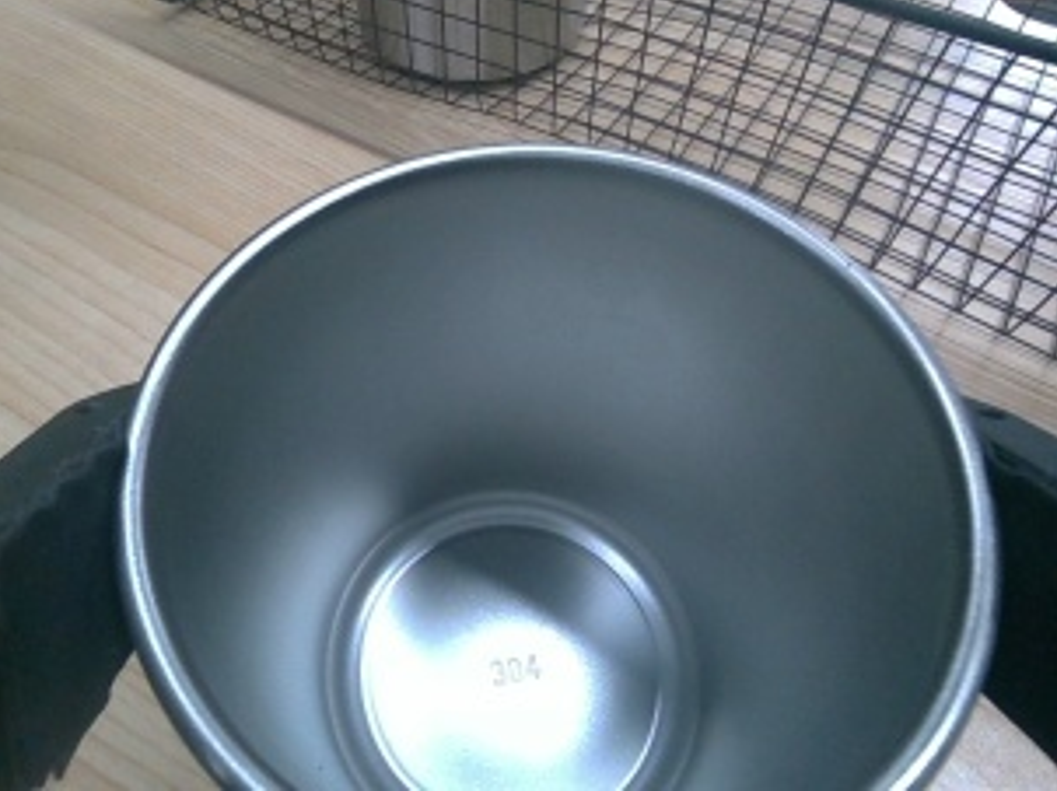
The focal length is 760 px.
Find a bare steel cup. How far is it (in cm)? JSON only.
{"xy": [558, 477], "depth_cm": 11.9}
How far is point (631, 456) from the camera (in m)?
0.109
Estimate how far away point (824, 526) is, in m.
0.085
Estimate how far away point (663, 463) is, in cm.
10.5
